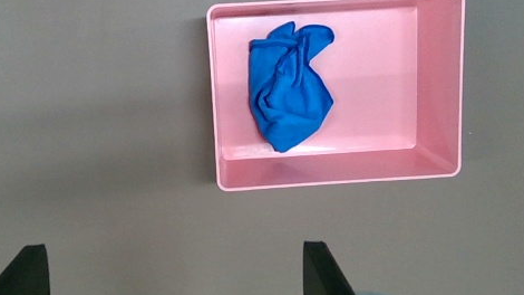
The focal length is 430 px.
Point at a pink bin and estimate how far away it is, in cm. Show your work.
Position in the image: (391, 66)
Endpoints: (213, 98), (461, 83)
Apparent size = sqrt((461 - 213)^2 + (98 - 83)^2) = 248 px
True size: about 33.3 cm
Distance from the camera = focal length * true size / apparent size = 430 * 33.3 / 248 = 57.7 cm
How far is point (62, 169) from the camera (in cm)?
66.5
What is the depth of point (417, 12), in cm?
62.4
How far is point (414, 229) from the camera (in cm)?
67.7
